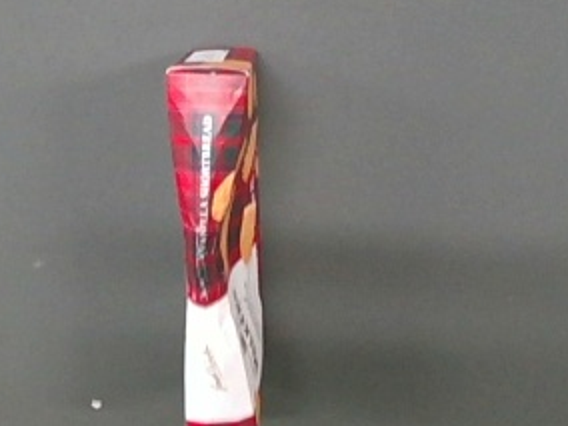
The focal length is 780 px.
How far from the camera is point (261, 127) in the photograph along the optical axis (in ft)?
1.611

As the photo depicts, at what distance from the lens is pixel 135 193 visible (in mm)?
500

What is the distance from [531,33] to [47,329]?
36.9 cm

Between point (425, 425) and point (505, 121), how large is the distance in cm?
22.2

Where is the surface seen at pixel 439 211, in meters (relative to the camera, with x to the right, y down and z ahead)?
(0.101, -0.001, 0.512)

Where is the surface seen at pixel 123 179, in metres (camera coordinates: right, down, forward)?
(-0.104, -0.022, 0.497)

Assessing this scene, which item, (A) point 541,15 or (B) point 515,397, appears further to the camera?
(B) point 515,397

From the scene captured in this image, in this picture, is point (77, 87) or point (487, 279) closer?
point (77, 87)

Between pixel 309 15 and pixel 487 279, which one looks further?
pixel 487 279

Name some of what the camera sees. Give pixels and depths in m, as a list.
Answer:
- box [221, 247]: 0.417 m

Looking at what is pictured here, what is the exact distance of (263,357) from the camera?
53.6 centimetres

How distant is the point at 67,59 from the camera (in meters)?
0.474

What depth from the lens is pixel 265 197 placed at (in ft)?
1.653

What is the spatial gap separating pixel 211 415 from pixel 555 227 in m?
0.258

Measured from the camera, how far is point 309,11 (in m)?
0.473

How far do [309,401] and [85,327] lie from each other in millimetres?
164

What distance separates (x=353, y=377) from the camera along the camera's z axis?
1.783 ft

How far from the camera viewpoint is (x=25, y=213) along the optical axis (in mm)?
500
